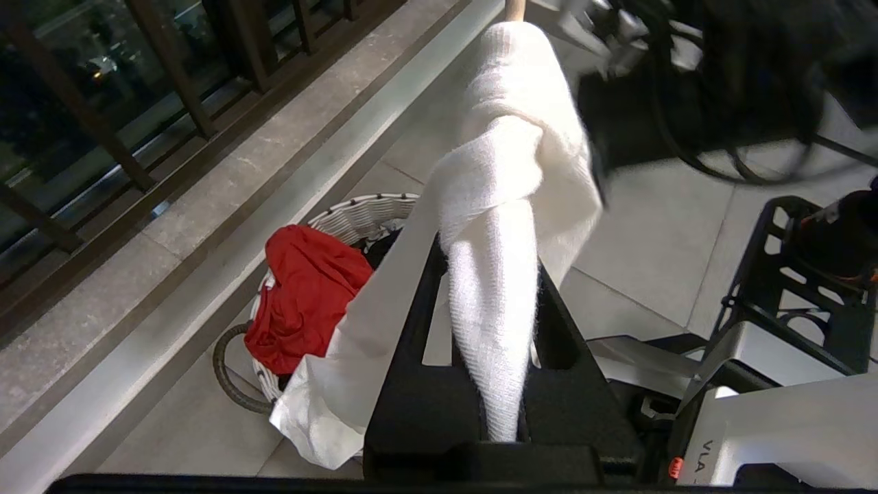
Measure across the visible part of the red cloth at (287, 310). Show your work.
Physical size ≈ 19.6 cm
Edges: (259, 361), (331, 236)
Size in the image = √((331 − 259)² + (361 − 236)²) = 144 px
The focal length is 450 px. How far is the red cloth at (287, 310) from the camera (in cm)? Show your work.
Depth = focal length × physical size / size in the image = 450 × 19.6 / 144 = 61.2 cm
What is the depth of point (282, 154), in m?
0.81
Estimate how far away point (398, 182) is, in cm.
111.4
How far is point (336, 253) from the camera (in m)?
0.64
